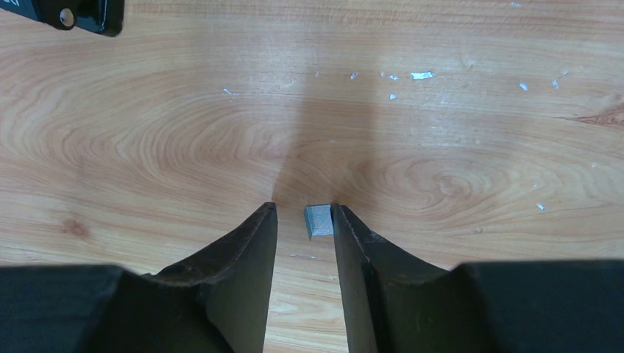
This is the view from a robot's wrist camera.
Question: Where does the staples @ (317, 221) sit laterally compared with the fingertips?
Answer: 10 millimetres right

